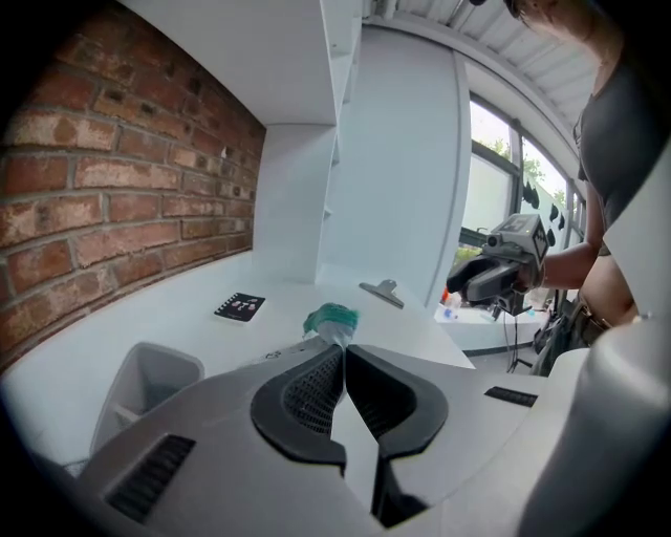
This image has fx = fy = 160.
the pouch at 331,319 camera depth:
0.118 metres
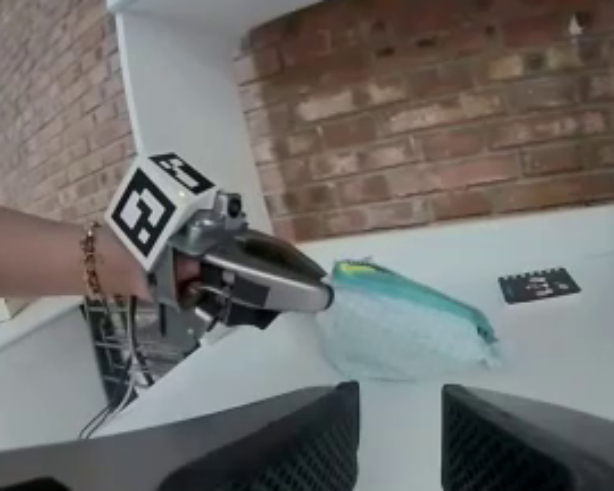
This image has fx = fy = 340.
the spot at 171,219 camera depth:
0.259 metres
